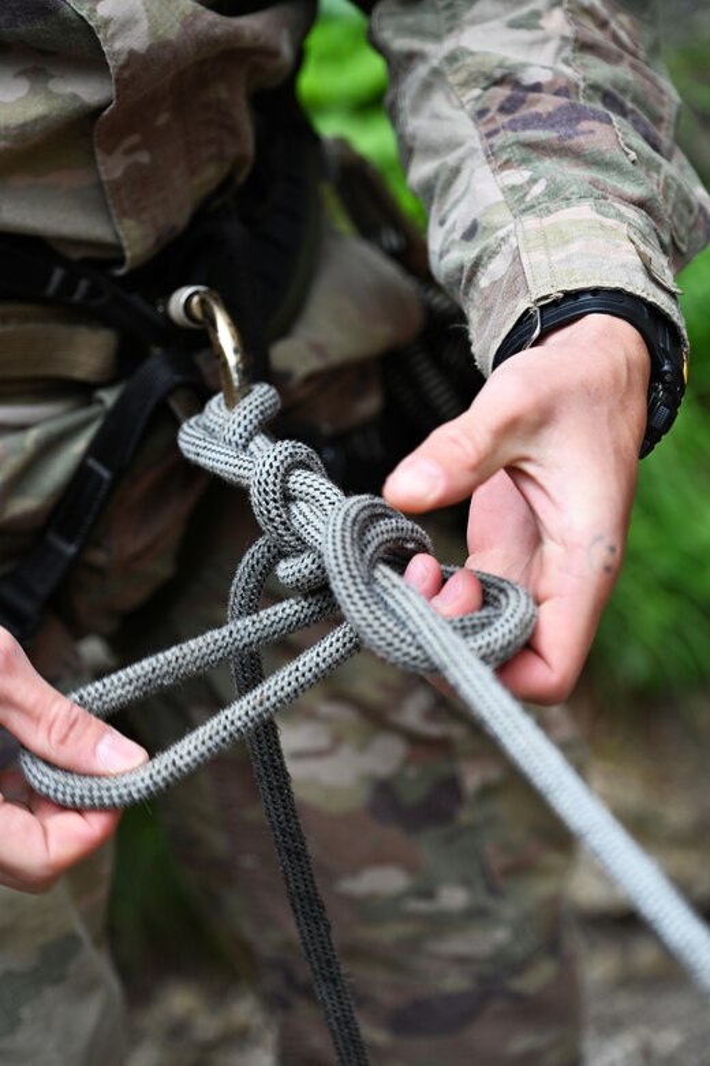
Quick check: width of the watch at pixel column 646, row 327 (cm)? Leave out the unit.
5.1

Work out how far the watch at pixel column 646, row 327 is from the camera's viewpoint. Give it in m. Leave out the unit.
0.559

